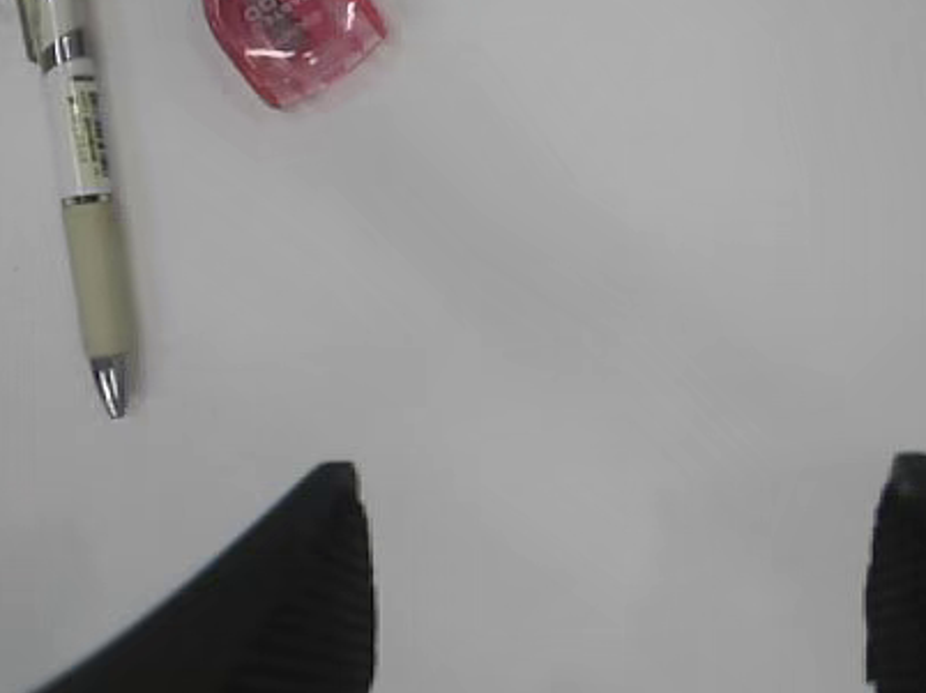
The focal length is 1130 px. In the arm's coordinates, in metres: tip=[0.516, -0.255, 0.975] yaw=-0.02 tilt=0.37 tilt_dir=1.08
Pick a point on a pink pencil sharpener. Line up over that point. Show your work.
Pink pencil sharpener: pixel (295, 19)
Where the gripper would land: (484, 278)
Offset right in the image: about -0.045 m
Offset up in the image: about 0.067 m
Image right, in the arm's axes = (cos(yaw), sin(yaw)) = (cos(-0.02), sin(-0.02)) = (1.000, -0.020)
Image up, in the arm's axes = (-sin(yaw), cos(yaw)) = (0.020, 1.000)
Move = offset right * image right + offset up * image up = -0.045 * (1.000, -0.020) + 0.067 * (0.020, 1.000) = (-0.044, 0.068) m
New position = tip + move = (0.516, -0.255) + (-0.044, 0.068) = (0.472, -0.187) m
Distance to move = sqrt((-0.044)^2 + 0.068^2) = 0.081 m
Already lined up (within 0.02 m)? 0.081 >= 0.02, so no
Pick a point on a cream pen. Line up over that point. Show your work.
Cream pen: pixel (74, 136)
Where the gripper would land: (484, 278)
Offset right in the image: about -0.099 m
Offset up in the image: about 0.038 m
Image right, in the arm's axes = (cos(yaw), sin(yaw)) = (cos(-0.02), sin(-0.02)) = (1.000, -0.020)
Image up, in the arm's axes = (-sin(yaw), cos(yaw)) = (0.020, 1.000)
Move = offset right * image right + offset up * image up = -0.099 * (1.000, -0.020) + 0.038 * (0.020, 1.000) = (-0.098, 0.040) m
New position = tip + move = (0.516, -0.255) + (-0.098, 0.040) = (0.418, -0.215) m
Distance to move = sqrt((-0.098)^2 + 0.040^2) = 0.106 m
Already lined up (within 0.02 m)? 0.106 >= 0.02, so no
